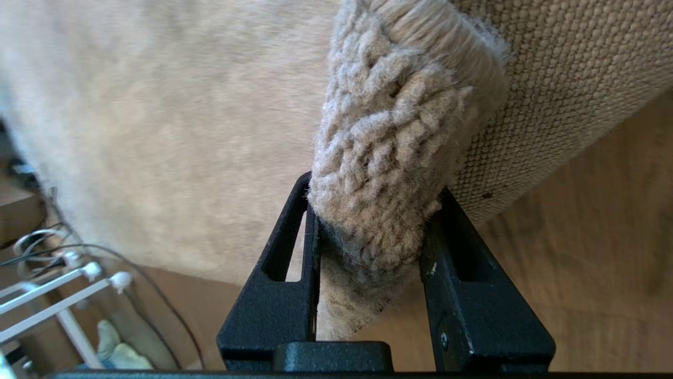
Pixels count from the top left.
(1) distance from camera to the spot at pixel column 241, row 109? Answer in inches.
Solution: 17.3 inches
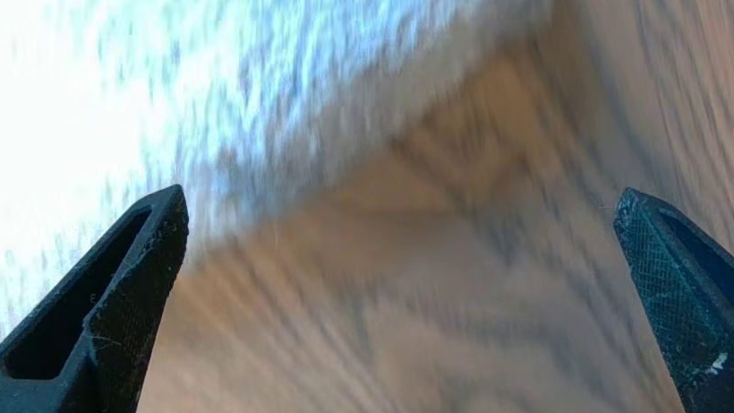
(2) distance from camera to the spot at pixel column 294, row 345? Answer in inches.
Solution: 8.8 inches
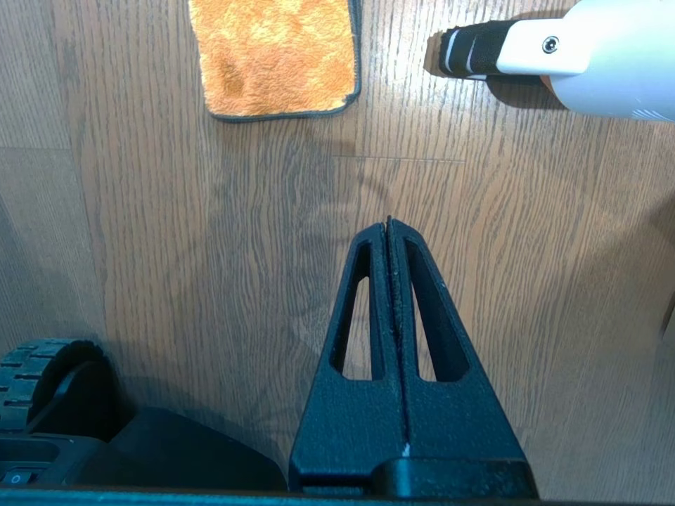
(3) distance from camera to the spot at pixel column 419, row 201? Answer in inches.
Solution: 16.9 inches
